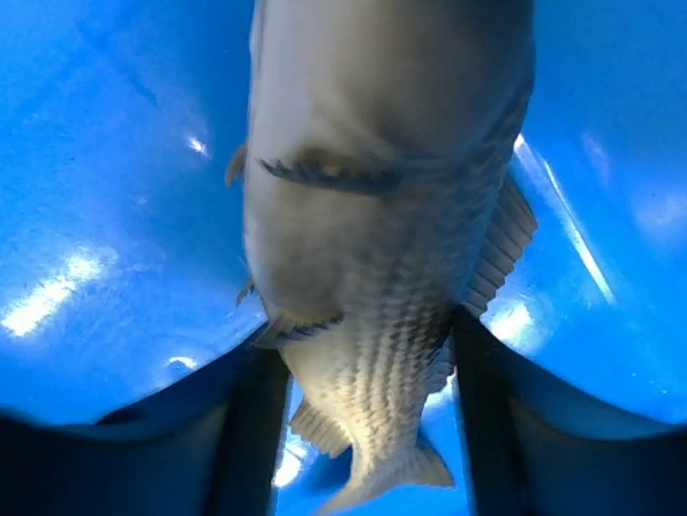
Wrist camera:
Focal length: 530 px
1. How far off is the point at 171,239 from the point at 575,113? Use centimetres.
Best guess: 11.1 cm.
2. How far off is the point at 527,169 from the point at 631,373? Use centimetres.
Best guess: 9.6 cm.
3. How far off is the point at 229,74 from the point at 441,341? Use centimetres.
Best guess: 8.1 cm.
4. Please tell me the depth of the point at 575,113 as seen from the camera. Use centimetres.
Roughly 12.9 cm.
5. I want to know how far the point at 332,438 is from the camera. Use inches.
I'd estimate 6.4 in.
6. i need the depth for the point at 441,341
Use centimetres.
Roughly 13.2 cm from the viewpoint.
